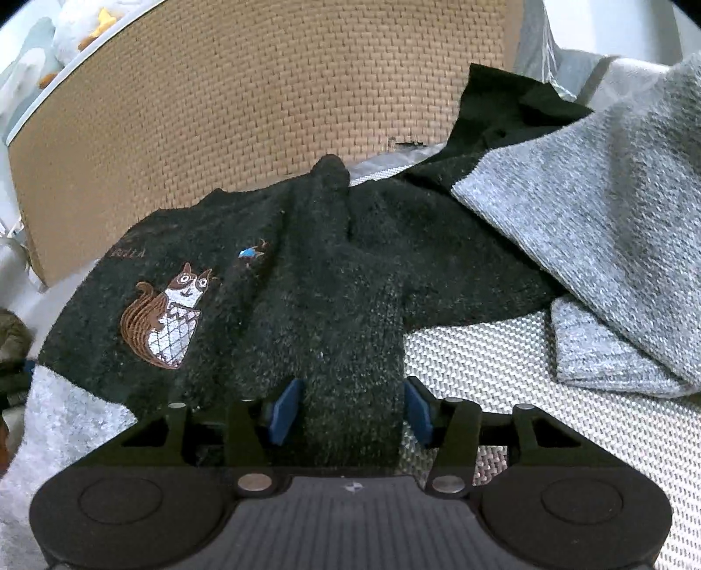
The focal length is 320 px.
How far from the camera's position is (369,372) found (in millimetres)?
133

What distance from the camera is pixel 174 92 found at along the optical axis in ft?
1.172

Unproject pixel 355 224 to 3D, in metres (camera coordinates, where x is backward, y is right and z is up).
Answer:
(-0.252, 0.003, 0.069)

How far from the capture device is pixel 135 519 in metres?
0.042

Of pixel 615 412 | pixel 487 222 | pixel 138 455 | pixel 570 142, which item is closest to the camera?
pixel 138 455

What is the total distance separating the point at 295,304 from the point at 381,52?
15.05 inches

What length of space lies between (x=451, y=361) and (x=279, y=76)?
1.387 feet

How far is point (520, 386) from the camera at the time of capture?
138 millimetres

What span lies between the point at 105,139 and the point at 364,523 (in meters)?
0.647

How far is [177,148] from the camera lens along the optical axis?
0.405 metres

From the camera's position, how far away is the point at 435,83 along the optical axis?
0.347 metres

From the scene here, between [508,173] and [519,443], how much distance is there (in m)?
0.186

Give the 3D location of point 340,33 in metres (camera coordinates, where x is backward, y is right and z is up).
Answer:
(-0.319, -0.015, 0.371)

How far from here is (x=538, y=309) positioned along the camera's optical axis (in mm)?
162

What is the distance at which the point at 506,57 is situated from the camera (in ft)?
1.034

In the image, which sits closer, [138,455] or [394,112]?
[138,455]

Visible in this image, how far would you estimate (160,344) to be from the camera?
0.188 m

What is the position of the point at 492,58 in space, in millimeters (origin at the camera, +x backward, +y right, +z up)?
(-319, 195, 352)

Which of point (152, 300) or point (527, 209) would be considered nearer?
point (527, 209)

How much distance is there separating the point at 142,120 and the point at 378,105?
374 millimetres

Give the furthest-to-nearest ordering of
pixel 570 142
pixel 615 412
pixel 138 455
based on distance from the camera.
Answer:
1. pixel 570 142
2. pixel 615 412
3. pixel 138 455

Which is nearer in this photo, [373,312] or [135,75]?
[373,312]

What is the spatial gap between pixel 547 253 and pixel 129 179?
1.939 ft
